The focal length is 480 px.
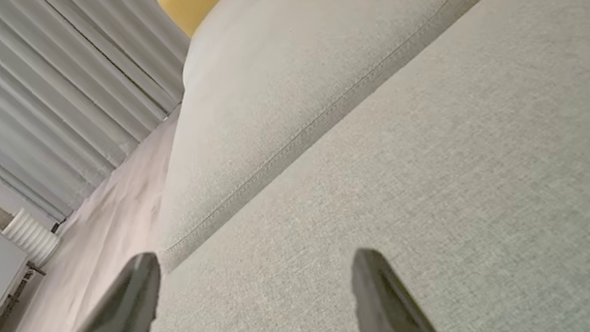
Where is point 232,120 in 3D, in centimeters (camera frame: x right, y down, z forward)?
(-9.6, -6.8, 73.5)

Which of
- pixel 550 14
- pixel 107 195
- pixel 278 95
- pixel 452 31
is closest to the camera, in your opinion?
pixel 550 14

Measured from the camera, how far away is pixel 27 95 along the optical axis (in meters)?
3.497

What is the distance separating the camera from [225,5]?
2.245 meters

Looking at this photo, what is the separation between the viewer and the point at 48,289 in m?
2.502

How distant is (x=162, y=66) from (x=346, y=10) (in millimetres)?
3070

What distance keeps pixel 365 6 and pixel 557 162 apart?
53.5 centimetres

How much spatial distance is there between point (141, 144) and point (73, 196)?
2.503 ft

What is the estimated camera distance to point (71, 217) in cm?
365.2

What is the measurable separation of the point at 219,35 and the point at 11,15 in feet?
7.914

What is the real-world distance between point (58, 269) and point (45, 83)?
60.20 inches

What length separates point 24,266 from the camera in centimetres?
276.8

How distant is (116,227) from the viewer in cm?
241.3

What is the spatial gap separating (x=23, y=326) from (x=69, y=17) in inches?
85.14

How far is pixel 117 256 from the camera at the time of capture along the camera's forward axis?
2032mm

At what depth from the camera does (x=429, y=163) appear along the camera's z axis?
11.11 inches

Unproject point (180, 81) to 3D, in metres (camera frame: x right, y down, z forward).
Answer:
(-0.863, -0.627, 3.619)

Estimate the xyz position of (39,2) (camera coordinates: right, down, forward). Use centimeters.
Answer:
(-178.1, -114.1, 331.1)

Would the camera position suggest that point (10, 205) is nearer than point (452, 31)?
No

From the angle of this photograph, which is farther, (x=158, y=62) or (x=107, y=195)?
(x=158, y=62)

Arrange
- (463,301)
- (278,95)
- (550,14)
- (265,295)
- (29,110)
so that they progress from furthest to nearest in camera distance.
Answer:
1. (29,110)
2. (278,95)
3. (550,14)
4. (265,295)
5. (463,301)

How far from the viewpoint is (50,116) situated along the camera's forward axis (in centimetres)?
357.6
